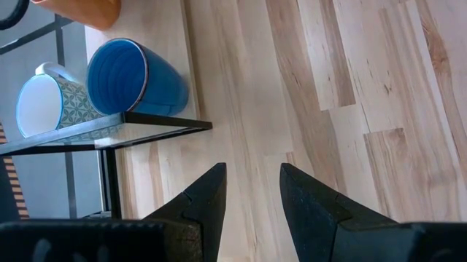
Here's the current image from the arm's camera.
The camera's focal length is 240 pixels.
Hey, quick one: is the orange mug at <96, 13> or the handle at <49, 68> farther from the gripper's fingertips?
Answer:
orange mug
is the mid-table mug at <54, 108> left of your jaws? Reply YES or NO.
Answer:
YES
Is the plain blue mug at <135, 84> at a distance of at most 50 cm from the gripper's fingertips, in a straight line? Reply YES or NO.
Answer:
YES
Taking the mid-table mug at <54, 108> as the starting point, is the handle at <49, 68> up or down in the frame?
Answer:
up
